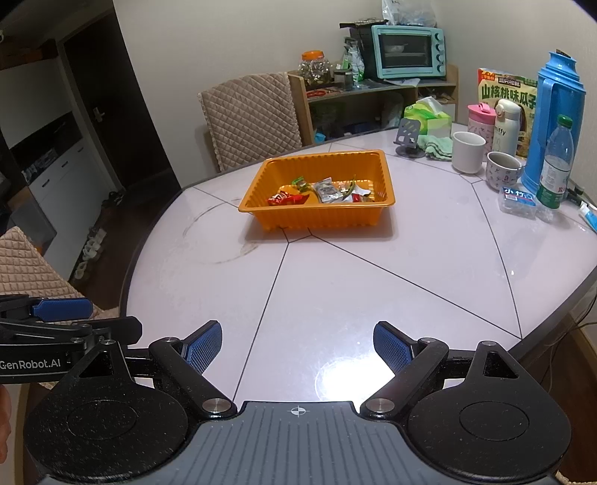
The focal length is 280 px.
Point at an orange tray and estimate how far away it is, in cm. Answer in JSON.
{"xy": [345, 165], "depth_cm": 60.0}
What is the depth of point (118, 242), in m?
2.067
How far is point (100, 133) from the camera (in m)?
2.351
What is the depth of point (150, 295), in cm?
48.1
